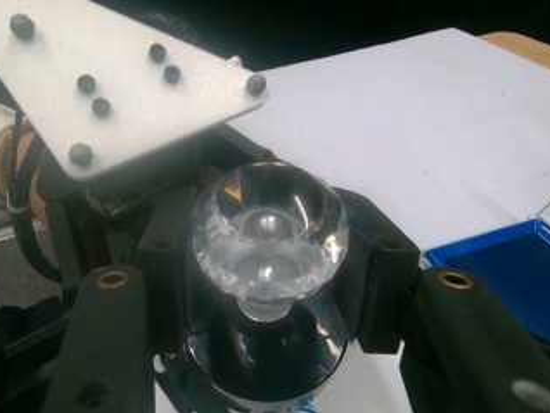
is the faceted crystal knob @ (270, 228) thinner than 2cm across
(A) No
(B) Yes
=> (A)
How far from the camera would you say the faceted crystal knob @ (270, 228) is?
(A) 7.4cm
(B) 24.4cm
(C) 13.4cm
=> (A)
